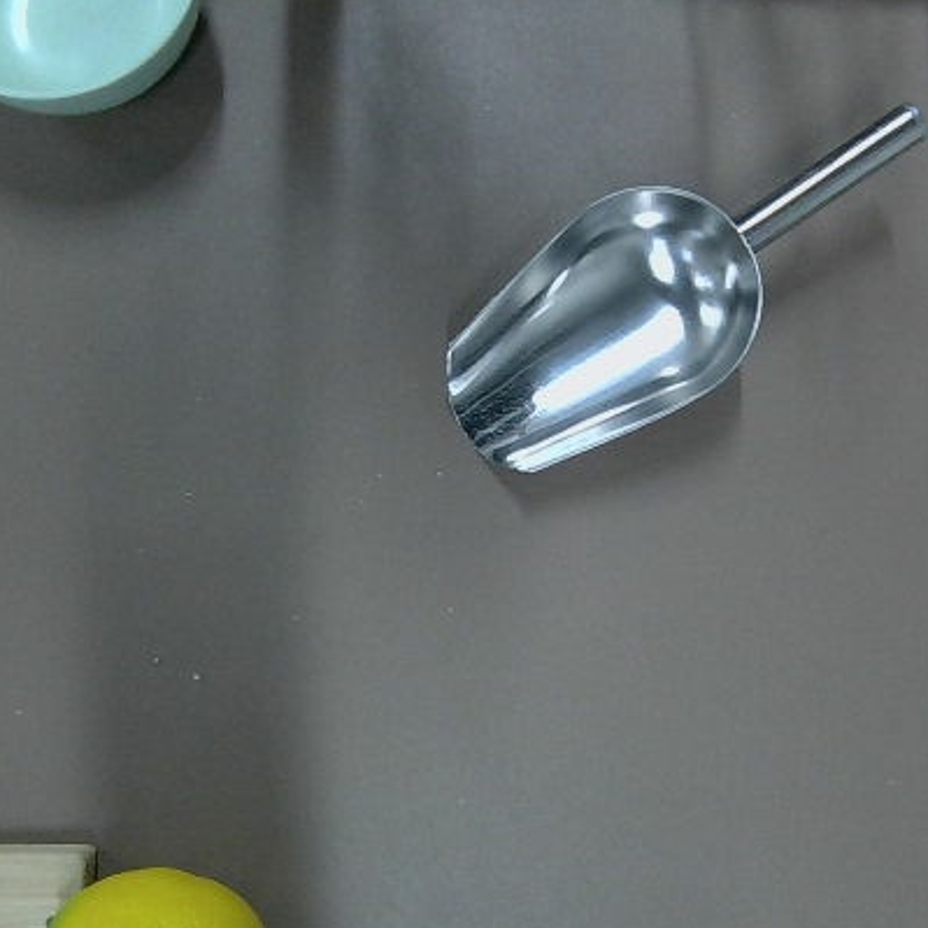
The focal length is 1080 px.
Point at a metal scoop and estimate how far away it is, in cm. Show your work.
Position in the image: (629, 319)
Edges: (618, 194), (751, 338)
Apparent size = √((751 - 618)² + (338 - 194)²) = 196 px
Physical size ≈ 8.6 cm
Distance from the camera = focal length · physical size / apparent size = 1080 · 8.6 / 196 = 47.4 cm
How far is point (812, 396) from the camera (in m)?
0.505
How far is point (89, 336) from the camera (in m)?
0.493
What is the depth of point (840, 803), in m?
0.489
